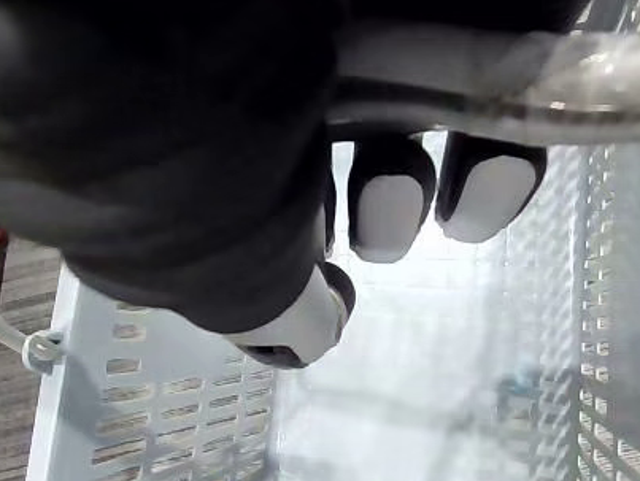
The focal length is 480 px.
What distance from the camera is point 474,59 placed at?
0.203ft

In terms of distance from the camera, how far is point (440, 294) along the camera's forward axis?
348 mm

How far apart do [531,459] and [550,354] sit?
6.9 centimetres

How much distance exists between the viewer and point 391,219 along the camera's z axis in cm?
10.0

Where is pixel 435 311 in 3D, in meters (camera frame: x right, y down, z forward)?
(0.083, 0.052, 0.346)

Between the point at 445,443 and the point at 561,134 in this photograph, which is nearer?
the point at 561,134

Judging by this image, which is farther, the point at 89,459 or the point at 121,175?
the point at 89,459

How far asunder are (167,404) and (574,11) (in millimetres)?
263

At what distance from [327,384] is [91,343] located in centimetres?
18.5

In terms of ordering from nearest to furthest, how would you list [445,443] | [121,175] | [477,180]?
[121,175]
[477,180]
[445,443]

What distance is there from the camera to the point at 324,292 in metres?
0.088

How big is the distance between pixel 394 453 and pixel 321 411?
0.193ft

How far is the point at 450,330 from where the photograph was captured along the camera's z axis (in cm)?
34.3

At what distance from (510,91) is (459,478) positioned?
1.055 ft

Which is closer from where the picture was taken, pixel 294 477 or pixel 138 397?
pixel 138 397

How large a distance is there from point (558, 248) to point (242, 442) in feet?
0.843

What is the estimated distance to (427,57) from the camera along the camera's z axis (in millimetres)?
63

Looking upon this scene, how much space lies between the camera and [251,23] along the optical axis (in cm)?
4.7

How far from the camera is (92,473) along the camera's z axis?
0.221 meters

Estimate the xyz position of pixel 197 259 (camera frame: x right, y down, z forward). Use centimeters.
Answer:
(-1.7, 0.3, 6.5)

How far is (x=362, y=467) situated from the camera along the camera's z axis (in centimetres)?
33.8

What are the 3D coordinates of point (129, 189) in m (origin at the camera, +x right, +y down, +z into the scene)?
(-0.022, -0.006, 0.054)

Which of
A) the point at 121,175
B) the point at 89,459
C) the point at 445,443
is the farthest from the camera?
the point at 445,443
